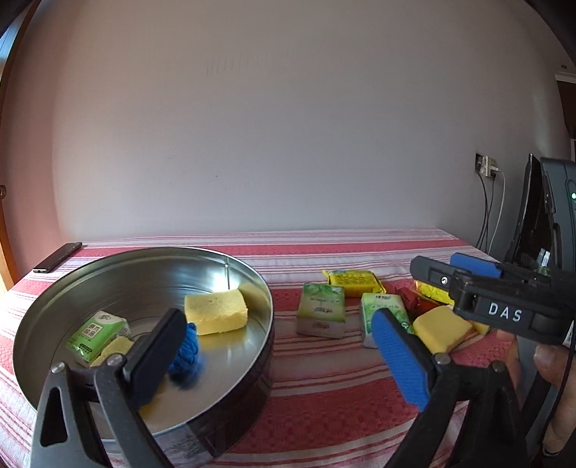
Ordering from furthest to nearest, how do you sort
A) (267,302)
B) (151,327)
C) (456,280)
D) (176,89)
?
(176,89) → (151,327) → (267,302) → (456,280)

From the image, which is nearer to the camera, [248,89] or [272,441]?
[272,441]

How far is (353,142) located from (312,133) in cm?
11.0

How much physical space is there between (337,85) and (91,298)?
25.23 inches

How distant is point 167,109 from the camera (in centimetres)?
42.4

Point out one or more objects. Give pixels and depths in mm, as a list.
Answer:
- green packet (97, 331): 153 mm
- blue cloth ball (186, 351): 168 mm

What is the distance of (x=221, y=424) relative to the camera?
93mm

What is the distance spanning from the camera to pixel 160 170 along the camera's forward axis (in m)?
0.47

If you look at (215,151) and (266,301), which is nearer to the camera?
(266,301)

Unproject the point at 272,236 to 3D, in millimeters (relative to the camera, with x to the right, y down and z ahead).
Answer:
(-34, 5, 527)

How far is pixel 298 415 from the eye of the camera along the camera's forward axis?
0.14 metres

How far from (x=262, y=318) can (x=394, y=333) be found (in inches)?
6.23

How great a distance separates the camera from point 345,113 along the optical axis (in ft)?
1.66

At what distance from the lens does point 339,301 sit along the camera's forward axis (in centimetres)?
24.8

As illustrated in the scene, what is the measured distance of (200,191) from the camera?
50.5 cm

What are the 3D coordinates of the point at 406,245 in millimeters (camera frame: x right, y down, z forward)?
(282, 25, 500)

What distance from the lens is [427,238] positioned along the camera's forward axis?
56.1cm

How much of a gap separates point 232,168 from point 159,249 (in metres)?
0.29
